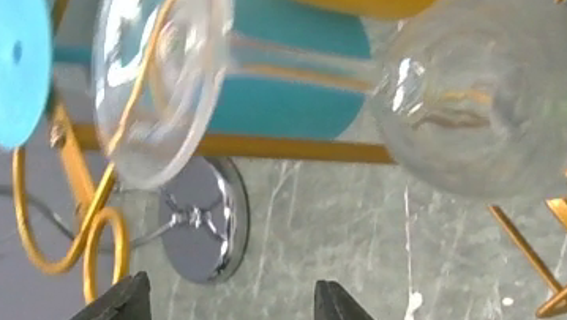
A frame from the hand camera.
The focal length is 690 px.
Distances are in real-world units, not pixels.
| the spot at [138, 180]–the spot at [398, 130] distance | 8.9 centimeters |
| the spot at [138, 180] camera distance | 15.9 centimeters |
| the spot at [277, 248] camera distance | 66.0 centimeters |
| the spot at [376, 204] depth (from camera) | 56.5 centimeters |
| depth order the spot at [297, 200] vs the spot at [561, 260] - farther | the spot at [297, 200] |
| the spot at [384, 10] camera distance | 31.6 centimeters |
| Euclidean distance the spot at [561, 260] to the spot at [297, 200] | 25.5 centimeters |
